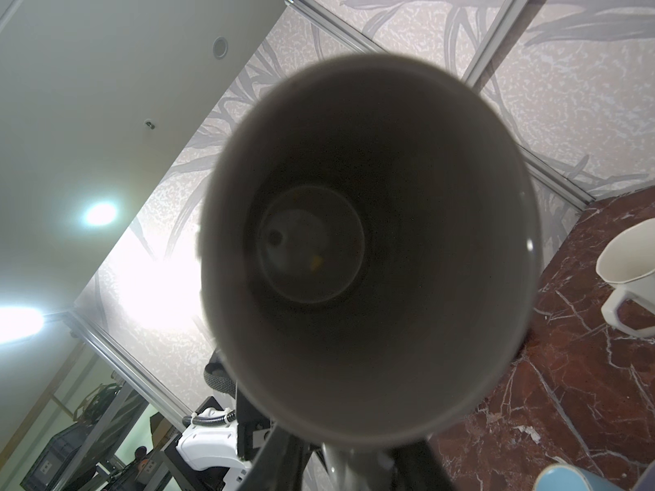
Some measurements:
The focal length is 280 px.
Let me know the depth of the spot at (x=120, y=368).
About 75.5 cm.
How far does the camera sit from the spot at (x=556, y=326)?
About 48.0 cm.
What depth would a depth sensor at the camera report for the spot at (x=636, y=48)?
About 38.2 cm.
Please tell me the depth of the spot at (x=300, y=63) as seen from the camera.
About 78.9 cm.
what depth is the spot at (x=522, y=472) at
About 37.4 cm.
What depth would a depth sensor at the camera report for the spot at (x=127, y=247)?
About 81.0 cm.
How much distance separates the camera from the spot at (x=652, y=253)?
About 29.2 cm.
